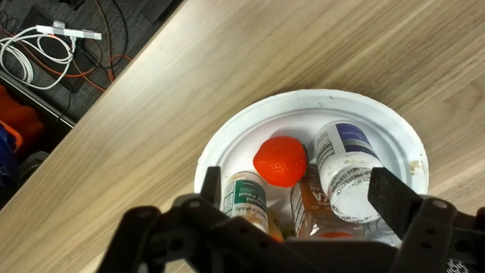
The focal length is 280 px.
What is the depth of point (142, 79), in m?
0.250
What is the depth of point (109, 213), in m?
0.317
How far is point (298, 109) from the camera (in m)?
0.230
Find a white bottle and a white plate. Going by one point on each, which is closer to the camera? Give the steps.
White bottle: pixel (347, 159), depth: about 19.1 cm
White plate: pixel (292, 113), depth: about 24.0 cm
Depths: 19.1 < 24.0
Closer to the camera: white bottle
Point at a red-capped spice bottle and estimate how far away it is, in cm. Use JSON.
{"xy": [317, 223], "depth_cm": 19.9}
